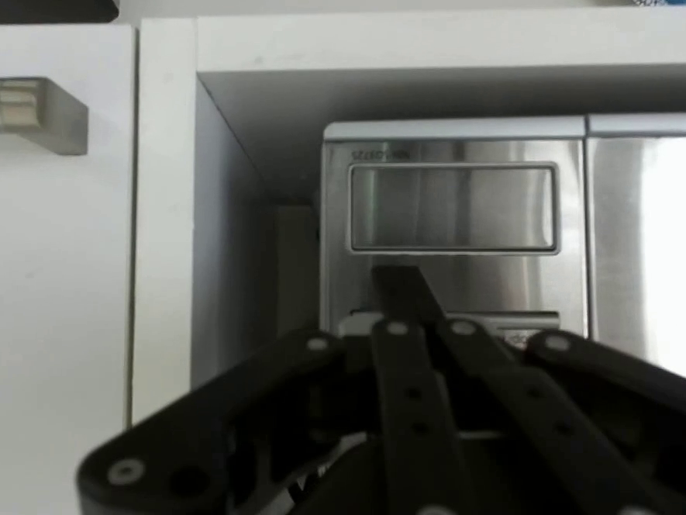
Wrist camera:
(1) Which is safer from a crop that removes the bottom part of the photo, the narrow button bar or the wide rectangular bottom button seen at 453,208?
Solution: the wide rectangular bottom button
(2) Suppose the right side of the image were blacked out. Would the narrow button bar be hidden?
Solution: yes
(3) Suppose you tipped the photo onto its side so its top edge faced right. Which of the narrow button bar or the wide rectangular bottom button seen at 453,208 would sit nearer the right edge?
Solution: the wide rectangular bottom button
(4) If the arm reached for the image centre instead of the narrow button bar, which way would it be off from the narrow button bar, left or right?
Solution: left
